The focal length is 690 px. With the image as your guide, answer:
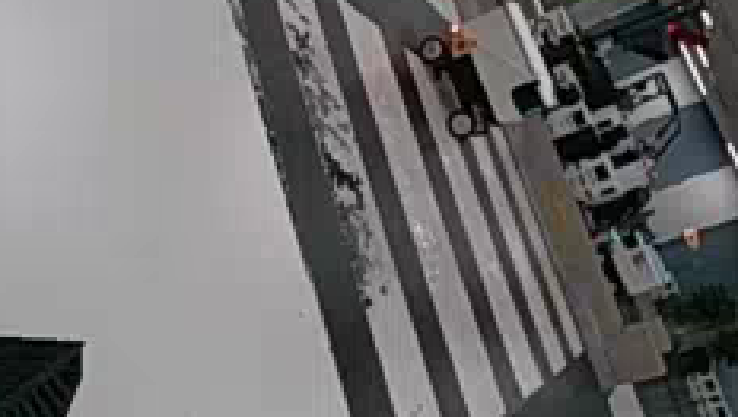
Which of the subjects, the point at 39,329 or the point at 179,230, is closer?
the point at 39,329

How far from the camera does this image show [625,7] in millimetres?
14052

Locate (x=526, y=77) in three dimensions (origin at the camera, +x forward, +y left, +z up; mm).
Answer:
(4456, -1008, 848)

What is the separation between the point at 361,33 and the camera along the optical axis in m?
3.707

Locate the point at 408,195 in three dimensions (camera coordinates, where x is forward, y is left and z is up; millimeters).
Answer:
(3434, -190, 69)

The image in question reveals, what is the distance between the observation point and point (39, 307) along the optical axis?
1.262 feet

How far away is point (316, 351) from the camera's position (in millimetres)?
638

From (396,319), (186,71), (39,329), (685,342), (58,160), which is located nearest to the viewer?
(39,329)

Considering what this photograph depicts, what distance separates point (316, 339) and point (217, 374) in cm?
15.3

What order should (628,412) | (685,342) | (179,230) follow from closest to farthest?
(179,230)
(628,412)
(685,342)

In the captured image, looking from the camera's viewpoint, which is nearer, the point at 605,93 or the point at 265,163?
the point at 265,163

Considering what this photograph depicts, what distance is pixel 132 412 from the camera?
42.1 cm

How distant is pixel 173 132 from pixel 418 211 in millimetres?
2961

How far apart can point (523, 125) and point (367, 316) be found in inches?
205.91

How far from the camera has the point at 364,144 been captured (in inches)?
123.60

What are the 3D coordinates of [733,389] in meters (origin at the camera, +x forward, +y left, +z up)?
(13.812, -6.938, -3.437)

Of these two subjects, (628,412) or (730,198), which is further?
(730,198)

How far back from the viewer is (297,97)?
8.757ft

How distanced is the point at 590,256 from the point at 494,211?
300.5cm

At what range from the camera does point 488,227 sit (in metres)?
4.677

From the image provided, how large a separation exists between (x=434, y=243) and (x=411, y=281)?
1.675ft

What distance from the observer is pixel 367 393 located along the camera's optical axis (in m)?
2.361

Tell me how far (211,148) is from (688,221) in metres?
15.392
